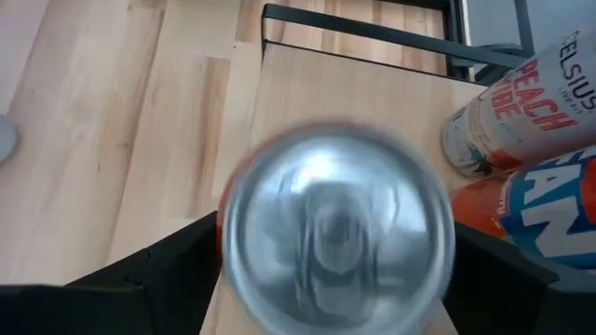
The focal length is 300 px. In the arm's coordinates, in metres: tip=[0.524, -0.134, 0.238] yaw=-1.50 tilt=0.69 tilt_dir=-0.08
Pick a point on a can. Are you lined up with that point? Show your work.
Can: pixel (336, 219)
Going straight down, the gripper lands at: (325, 221)
Error right in the image ≈ -0.005 m, after correcting for the viewing angle (in raw pixels, the point is right of the landing spot)
Error up in the image ≈ -0.005 m
Image right, in the arm's axes = (cos(yaw), sin(yaw)) = (cos(-1.50), sin(-1.50)) = (0.071, -0.997)
Image up, in the arm's axes = (-sin(yaw), cos(yaw)) = (0.997, 0.071)
Move = error right × image right + error up × image up = -0.005 × (0.071, -0.997) + (-0.005) × (0.997, 0.071) = (-0.005, 0.005) m
Target = tip + move = (0.524, -0.134) + (-0.005, 0.005) = (0.519, -0.129) m
Distance to move = √((-0.005)² + 0.005²) = 0.007 m
Lined up (within 0.02 m)? 0.007 < 0.02, so yes
